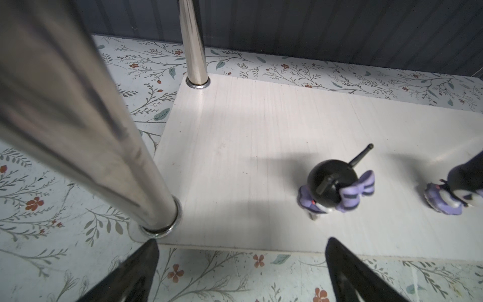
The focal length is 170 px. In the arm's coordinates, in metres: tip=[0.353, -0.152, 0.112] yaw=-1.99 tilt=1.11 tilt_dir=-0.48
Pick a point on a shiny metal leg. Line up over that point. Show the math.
Shiny metal leg: pixel (198, 81)
Going straight down, the gripper lands at: (228, 266)
Gap right in the picture ≈ -0.049 m
Gap up in the picture ≈ 0.175 m
Picture right, in the arm's axes = (cos(yaw), sin(yaw)) = (cos(-1.99), sin(-1.99)) = (-0.407, -0.913)
Picture up, in the arm's axes = (-sin(yaw), cos(yaw)) = (0.913, -0.407)
Move = gap right * picture right + gap up * picture up = -0.049 * (-0.407, -0.913) + 0.175 * (0.913, -0.407) = (0.180, -0.026) m
New position = tip + move = (0.353, -0.152) + (0.180, -0.026) = (0.533, -0.178) m
Distance to move = sqrt(0.180^2 + (-0.026)^2) = 0.182 m
Lined up already (within 0.02 m)? 0.182 >= 0.02, so no
